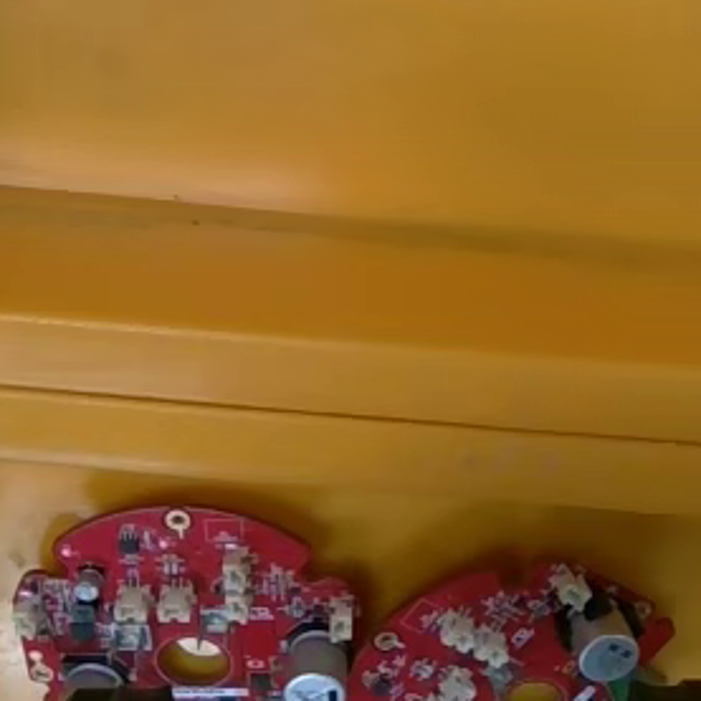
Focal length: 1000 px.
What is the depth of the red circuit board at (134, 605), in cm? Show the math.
Actual span ≈ 7.0 cm
Edges: (30, 572), (285, 654)
Span in pixels = sqrt((285 - 30)^2 + (654 - 572)^2) = 268 px
Depth = focal length * actual span / span in pixels = 1000 * 7.0 / 268 = 26.1 cm
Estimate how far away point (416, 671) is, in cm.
26.3
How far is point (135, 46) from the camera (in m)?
0.23
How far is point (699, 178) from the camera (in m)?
0.24
